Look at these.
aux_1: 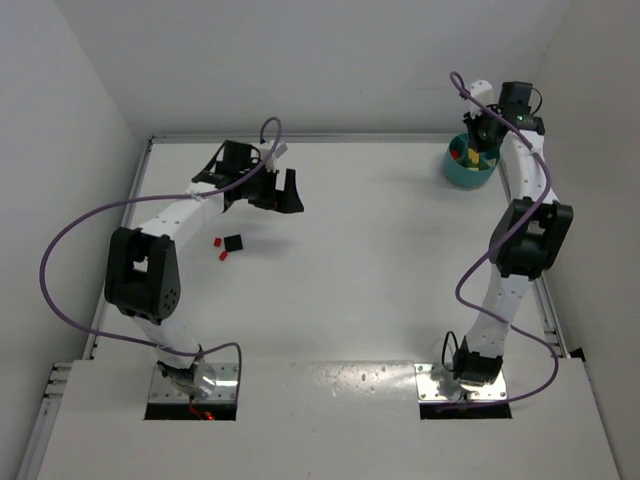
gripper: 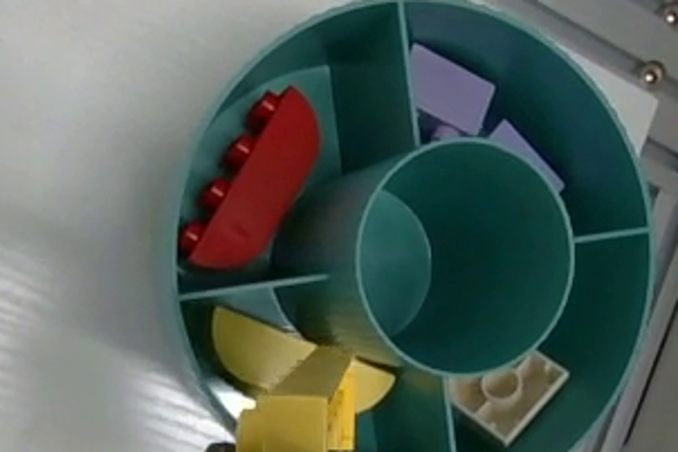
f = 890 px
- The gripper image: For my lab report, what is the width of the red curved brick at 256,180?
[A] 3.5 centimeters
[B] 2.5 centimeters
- B
